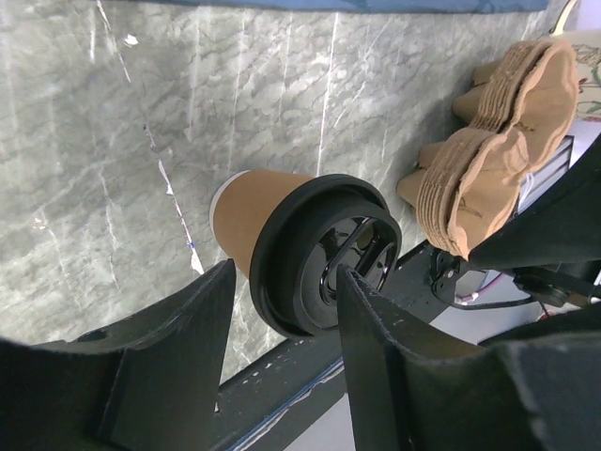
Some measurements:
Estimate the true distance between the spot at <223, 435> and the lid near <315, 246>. 248 millimeters
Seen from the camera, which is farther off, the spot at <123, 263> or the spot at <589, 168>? the spot at <123, 263>
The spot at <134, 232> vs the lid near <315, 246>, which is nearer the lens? the lid near <315, 246>
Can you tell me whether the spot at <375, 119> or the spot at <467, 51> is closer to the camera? the spot at <375, 119>
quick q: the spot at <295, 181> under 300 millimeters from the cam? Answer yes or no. yes
